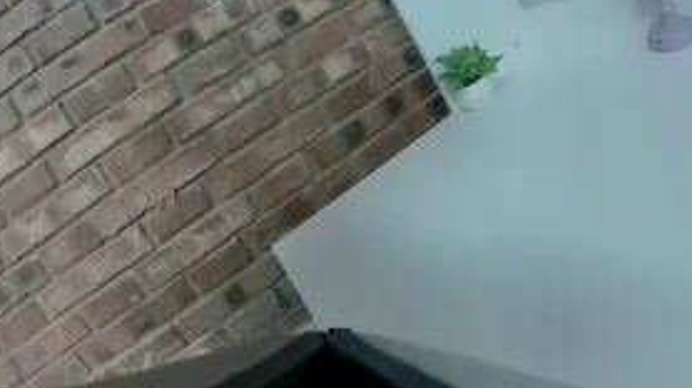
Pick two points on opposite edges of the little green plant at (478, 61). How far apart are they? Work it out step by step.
Actual size ≈ 9.2 cm
Edges: (440, 74), (499, 54)
Size in pixels = sqrt((499 - 440)^2 + (74 - 54)^2) = 62 px
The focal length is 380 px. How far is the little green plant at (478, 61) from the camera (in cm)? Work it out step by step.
Distance = focal length * actual size / size in pixels = 380 * 9.2 / 62 = 56.4 cm
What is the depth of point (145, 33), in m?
0.56
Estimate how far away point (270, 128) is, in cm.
63.7
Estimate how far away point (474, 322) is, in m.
0.23
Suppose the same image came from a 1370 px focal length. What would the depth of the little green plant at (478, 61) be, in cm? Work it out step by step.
Distance = focal length * actual size / size in pixels = 1370 * 9.2 / 62 = 203.3 cm
